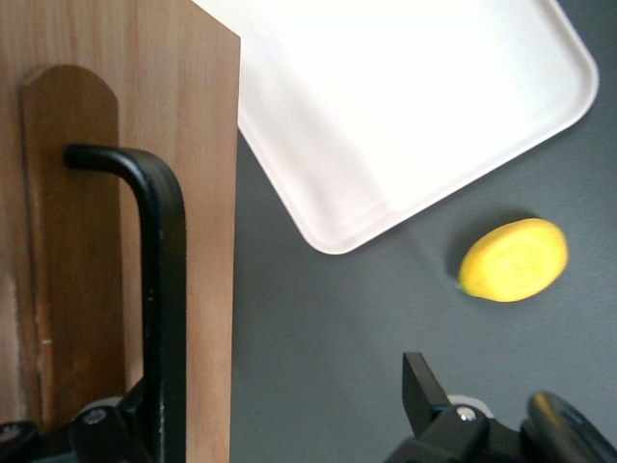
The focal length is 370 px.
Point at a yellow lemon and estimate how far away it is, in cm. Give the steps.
Location: (515, 260)
Edges: (502, 226), (523, 298)
Size in pixels = sqrt((523 - 502)^2 + (298 - 226)^2) = 75 px
True size: about 5.8 cm
Depth = focal length * true size / size in pixels = 370 * 5.8 / 75 = 28.6 cm
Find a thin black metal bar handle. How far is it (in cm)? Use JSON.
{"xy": [150, 178], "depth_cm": 10.0}
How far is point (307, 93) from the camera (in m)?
0.347
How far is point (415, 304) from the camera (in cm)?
35.1
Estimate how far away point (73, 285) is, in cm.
11.4
